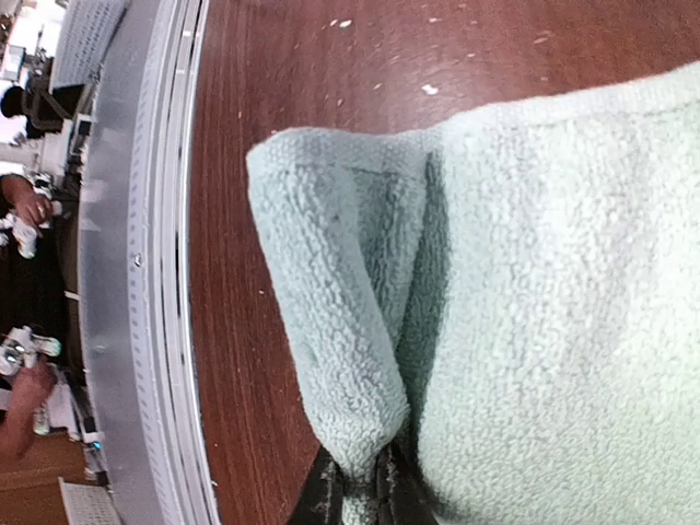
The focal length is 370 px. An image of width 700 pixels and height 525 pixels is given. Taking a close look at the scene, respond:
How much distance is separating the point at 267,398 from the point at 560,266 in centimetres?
12.3

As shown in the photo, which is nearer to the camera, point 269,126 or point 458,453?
point 458,453

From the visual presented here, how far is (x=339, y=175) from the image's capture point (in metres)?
0.08

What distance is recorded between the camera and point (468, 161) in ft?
0.27

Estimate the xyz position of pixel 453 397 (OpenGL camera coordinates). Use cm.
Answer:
(2.3, -3.3, -8.3)

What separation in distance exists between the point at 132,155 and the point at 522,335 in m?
0.33

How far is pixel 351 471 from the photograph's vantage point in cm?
8.1

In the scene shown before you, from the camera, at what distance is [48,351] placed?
654mm

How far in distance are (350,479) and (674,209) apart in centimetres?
9.4

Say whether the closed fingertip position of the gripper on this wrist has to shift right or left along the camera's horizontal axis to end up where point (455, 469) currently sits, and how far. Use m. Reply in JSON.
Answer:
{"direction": "right", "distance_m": 0.023}

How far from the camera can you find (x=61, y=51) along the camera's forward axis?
1.530ft

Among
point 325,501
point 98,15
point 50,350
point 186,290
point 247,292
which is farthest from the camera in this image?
point 50,350

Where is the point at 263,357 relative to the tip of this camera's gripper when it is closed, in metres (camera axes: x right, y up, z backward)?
(-0.039, 0.015, -0.053)

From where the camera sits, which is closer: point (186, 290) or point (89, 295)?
point (186, 290)

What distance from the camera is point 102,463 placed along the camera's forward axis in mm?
514

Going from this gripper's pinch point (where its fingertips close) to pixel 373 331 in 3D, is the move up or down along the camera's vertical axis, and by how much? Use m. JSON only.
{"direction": "up", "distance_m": 0.039}

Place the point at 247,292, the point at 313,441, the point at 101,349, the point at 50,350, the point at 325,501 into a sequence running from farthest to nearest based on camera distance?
the point at 50,350 → the point at 101,349 → the point at 247,292 → the point at 313,441 → the point at 325,501

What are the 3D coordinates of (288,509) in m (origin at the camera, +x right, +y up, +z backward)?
(-0.030, -0.111, -0.138)

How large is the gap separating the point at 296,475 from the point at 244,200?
0.387ft

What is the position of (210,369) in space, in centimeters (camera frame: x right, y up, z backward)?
(-7.6, -5.7, -17.8)

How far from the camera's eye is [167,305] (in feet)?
0.71

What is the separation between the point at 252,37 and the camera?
15.9cm

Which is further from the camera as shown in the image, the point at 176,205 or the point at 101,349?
the point at 101,349

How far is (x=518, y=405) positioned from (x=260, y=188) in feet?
0.24

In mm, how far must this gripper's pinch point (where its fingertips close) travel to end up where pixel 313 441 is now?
40

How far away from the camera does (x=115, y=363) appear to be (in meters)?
0.34

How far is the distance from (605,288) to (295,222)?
2.57 inches
